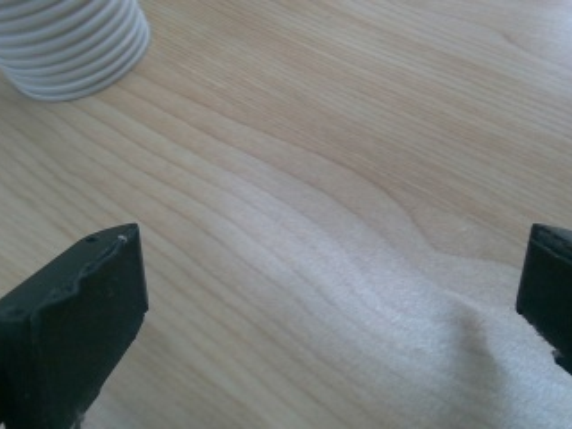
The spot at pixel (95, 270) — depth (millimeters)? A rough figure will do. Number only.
72
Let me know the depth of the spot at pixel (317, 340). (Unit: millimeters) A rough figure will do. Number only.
117
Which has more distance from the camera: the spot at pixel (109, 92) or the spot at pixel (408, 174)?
spot at pixel (109, 92)
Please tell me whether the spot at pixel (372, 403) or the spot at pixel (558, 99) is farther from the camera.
spot at pixel (558, 99)
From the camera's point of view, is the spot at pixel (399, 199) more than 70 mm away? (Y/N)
Y.
